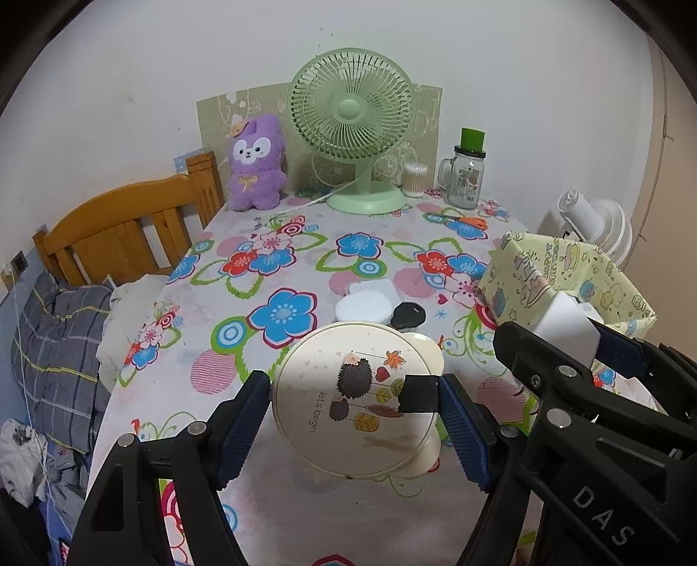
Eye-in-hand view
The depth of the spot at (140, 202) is 53.2 cm.
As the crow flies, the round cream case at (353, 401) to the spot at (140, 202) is 79.6 cm.
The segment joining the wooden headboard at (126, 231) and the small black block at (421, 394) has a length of 89.4 cm.
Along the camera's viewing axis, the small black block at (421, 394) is 11.0 cm out.
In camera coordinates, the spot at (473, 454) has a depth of 6.8 cm.
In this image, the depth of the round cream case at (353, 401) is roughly 10.9 cm.
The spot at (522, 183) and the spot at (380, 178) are 45.4 cm apart.
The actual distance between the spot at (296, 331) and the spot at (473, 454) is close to 24.2 cm.
